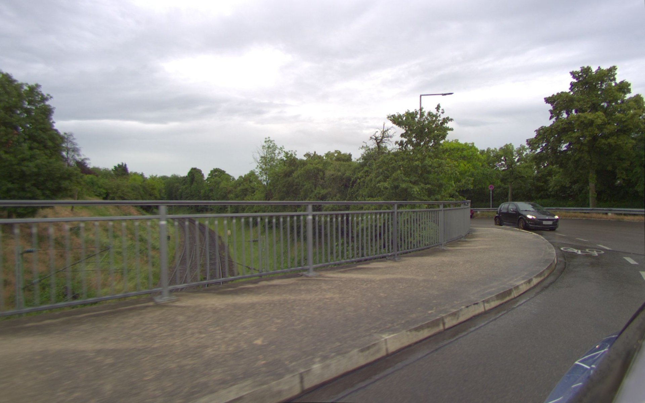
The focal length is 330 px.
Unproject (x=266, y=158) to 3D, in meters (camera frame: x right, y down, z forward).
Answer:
(-8.18, -5.98, 53.09)

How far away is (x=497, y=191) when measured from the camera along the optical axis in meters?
38.1

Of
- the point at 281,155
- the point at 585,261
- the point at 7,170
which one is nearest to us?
the point at 585,261

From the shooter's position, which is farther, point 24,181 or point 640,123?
point 24,181

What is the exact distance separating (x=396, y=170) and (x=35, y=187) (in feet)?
104

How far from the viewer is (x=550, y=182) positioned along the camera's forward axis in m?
32.7

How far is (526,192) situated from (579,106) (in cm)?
1233

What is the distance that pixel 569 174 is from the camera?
1042 inches

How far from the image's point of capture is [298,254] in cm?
3285

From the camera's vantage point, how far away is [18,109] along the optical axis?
90.3 ft

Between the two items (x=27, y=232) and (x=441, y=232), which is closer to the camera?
(x=441, y=232)

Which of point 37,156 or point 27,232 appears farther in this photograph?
point 27,232

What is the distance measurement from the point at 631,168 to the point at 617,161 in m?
1.25

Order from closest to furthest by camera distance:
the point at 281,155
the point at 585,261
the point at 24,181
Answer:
the point at 585,261
the point at 24,181
the point at 281,155

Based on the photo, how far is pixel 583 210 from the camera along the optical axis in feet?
81.4

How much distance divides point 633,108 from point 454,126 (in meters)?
14.3

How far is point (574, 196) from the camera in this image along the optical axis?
3010 cm

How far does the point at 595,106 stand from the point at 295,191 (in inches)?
1161

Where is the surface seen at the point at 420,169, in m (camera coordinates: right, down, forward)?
(4.50, -1.21, 14.68)

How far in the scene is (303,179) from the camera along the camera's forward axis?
29.5 meters

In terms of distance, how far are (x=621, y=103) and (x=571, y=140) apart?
3485 millimetres

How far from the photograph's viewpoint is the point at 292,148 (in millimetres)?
51658

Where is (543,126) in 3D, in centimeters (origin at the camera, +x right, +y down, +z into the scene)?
(1752, -534, 2594)
